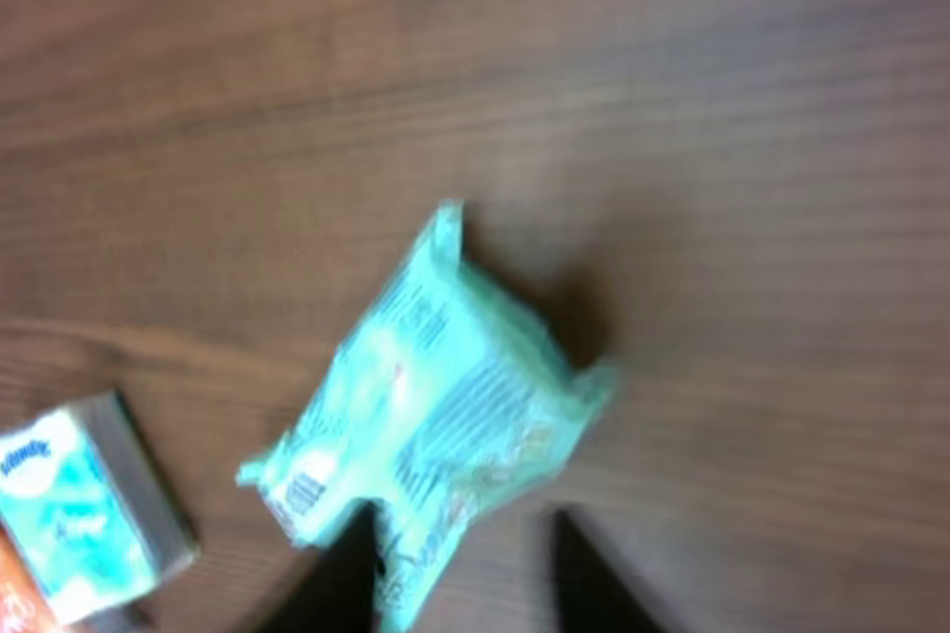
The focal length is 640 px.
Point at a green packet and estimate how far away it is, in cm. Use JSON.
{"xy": [451, 409], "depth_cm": 17.2}
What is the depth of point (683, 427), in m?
0.202
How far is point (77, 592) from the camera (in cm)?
23.5
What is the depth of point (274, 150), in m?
0.219
